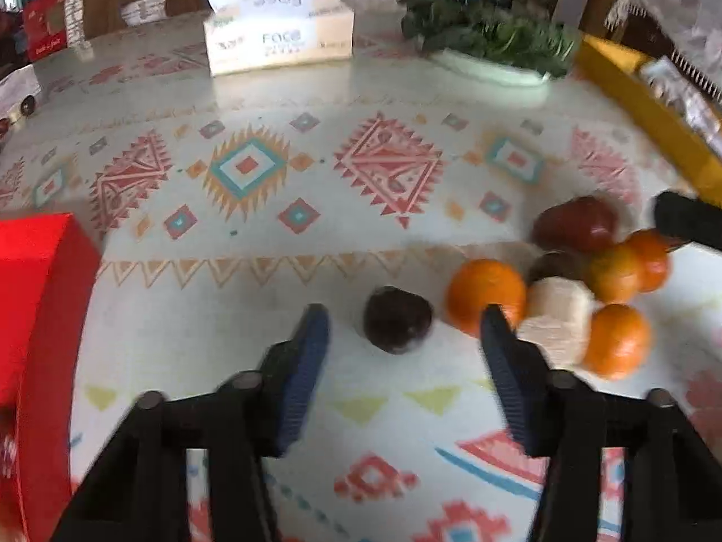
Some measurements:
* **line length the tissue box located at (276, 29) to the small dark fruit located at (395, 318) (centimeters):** 27
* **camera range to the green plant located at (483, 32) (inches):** 12
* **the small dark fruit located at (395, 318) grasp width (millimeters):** 26
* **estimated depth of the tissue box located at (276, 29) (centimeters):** 26
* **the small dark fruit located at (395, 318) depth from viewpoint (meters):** 0.13
